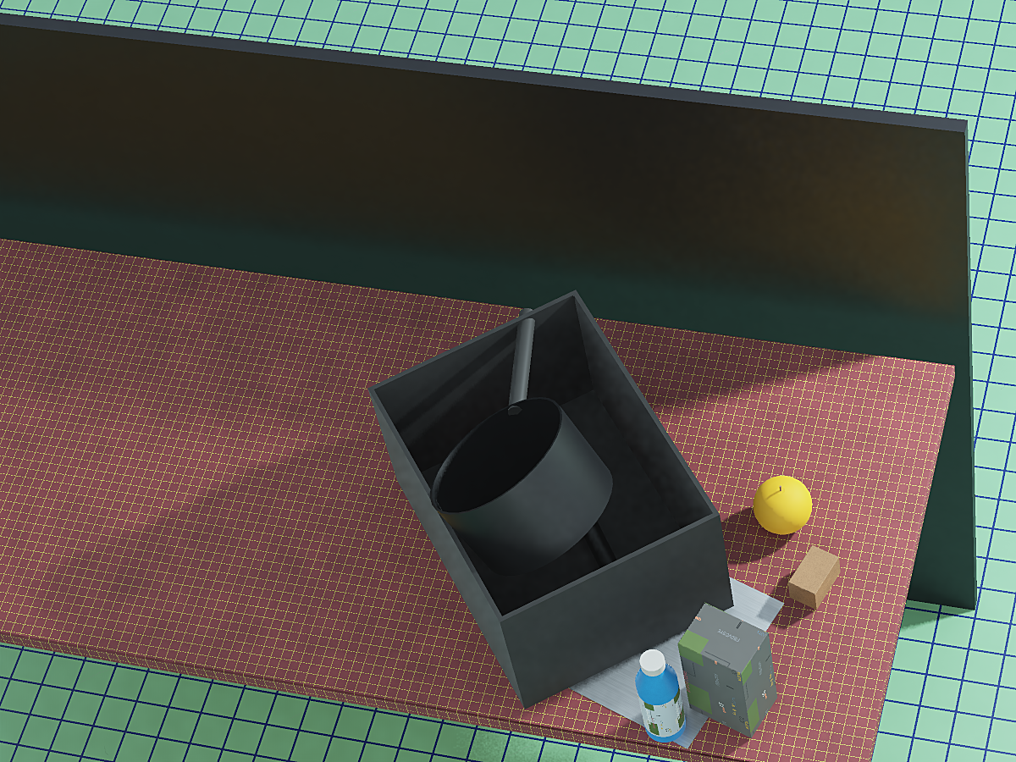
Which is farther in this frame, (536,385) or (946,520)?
(946,520)

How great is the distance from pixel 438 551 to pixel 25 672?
115.3 centimetres

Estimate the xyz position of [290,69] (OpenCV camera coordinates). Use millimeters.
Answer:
(-286, -410, 3785)

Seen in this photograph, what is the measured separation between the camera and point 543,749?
4.44 meters

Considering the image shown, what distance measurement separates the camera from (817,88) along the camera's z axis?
16.798 ft

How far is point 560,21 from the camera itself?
5.30 meters

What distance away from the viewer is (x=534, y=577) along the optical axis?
147.44 inches

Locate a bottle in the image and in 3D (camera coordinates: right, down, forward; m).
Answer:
(659, 698), at (0.185, 0.385, 3.491)

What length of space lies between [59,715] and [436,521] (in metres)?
1.21

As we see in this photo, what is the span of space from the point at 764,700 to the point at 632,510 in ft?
1.16

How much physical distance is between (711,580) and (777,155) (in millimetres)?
548

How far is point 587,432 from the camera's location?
3864mm

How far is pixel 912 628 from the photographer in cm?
447.0

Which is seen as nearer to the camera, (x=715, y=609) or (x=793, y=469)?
(x=715, y=609)

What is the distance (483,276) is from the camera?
4066 mm

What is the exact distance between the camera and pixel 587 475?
351.6 centimetres

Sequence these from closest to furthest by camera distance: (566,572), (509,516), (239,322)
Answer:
(509,516)
(566,572)
(239,322)

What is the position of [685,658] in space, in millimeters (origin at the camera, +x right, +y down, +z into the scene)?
(216, 337, 3494)

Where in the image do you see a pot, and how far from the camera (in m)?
[537, 500], 3.474 m
